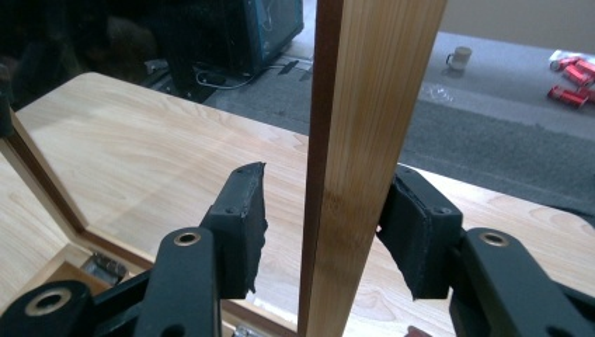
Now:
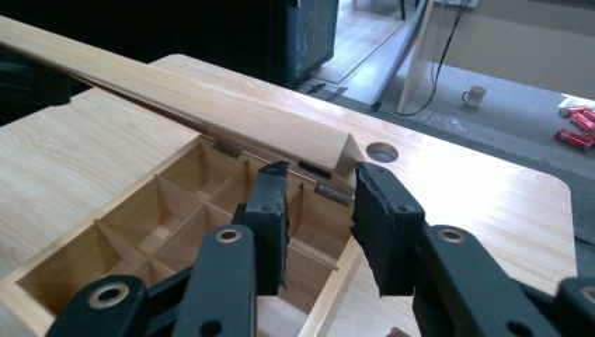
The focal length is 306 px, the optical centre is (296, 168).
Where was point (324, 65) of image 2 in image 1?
[295, 38]
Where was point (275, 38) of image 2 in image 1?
[233, 18]
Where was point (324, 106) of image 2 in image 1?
[274, 133]
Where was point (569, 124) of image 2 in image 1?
[561, 78]
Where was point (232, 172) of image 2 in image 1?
hidden
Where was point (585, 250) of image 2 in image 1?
hidden
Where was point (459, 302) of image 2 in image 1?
on the gripper
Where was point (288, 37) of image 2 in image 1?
[247, 14]
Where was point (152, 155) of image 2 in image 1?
[34, 248]
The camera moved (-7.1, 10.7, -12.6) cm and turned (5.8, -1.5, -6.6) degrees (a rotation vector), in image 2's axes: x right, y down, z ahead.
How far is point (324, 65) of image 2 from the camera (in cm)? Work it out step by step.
Match in image 1: (295, 38)
Lens distortion: small
Corrected for the turn = (295, 38) rotated by (-5.8, 1.5, 6.6) degrees = (316, 74)
Disparity in y = 74 − 65 = 9 px, too small to triangulate
Estimated depth ≈ 217.4 cm
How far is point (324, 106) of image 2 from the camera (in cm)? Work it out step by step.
Match in image 1: (274, 133)
Lens distortion: small
Corrected for the turn = (274, 133) rotated by (-5.8, 1.5, 6.6) degrees = (285, 162)
Disparity in y = 162 − 106 = 56 px
Pixels from centre = 162 − 168 = -6 px
Depth = (focal length × move down − pixels from centre × move ahead) ÷ disparity = (306 × 10.7 − (-6) × (-12.6)) ÷ 56 = (3274.2 − 75.6) ÷ 56 = 3198.6 ÷ 56 = 57.1 cm
